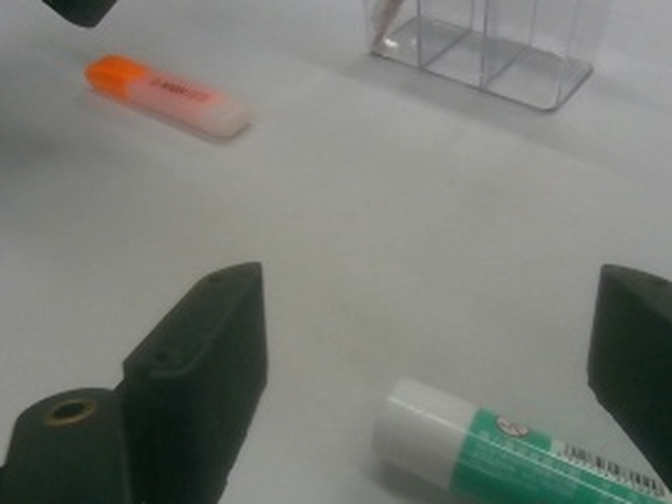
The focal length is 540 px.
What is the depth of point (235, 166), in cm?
27.3
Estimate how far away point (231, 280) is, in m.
0.09
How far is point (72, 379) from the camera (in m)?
0.20
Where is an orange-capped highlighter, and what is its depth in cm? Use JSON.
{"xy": [189, 102], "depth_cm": 29.2}
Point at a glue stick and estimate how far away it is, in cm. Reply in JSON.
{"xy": [594, 502], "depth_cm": 13.5}
